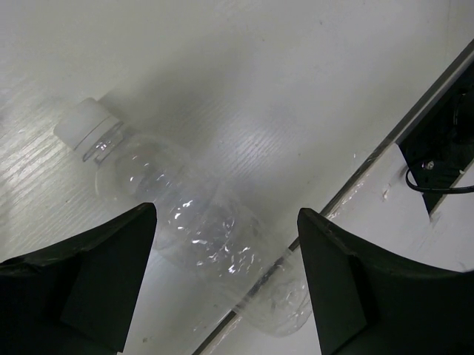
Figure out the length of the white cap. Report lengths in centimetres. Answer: 3.4 centimetres
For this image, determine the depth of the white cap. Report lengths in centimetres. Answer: 19.0 centimetres
